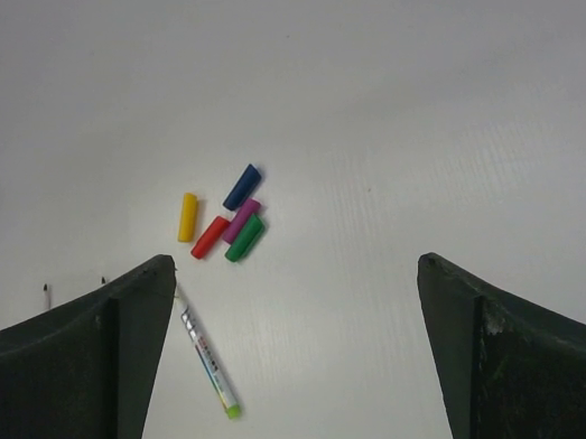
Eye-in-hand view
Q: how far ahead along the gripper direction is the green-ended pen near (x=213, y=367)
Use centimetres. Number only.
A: 4.0
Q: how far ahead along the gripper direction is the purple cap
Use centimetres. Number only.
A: 14.9
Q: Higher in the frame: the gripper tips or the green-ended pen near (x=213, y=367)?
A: The gripper tips
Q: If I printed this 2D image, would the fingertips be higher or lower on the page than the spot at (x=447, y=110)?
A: Lower
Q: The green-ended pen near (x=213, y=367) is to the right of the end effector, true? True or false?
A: False
